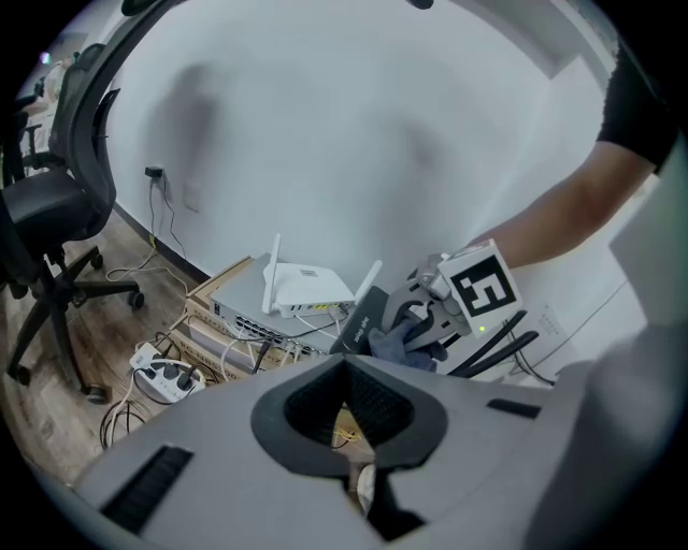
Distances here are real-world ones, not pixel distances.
straight-line distance point (406, 169) to point (247, 333): 18.7 inches.
camera-to-flat network switch seen at (242, 313) distance: 9.2 inches.
range to point (353, 216): 15.7 inches.
distance camera to point (393, 255): 17.0 inches.
